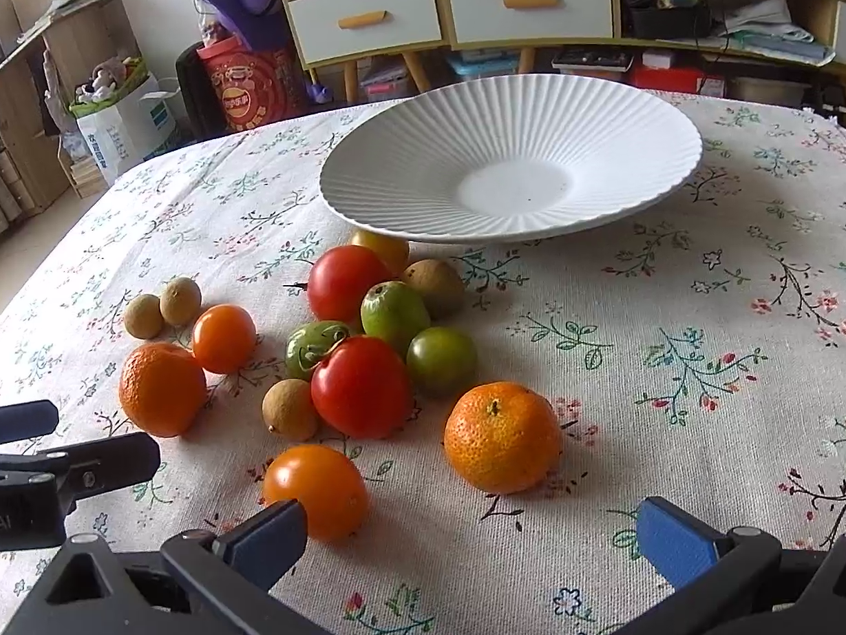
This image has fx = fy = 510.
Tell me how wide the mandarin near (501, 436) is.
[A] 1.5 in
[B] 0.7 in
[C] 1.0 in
A
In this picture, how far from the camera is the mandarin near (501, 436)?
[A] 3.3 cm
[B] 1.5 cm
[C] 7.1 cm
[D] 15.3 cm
D
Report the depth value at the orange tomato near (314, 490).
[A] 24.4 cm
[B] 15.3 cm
B
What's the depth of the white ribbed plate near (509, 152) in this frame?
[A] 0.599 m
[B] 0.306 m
B
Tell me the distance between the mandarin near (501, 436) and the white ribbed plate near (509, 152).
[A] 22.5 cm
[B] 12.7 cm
A
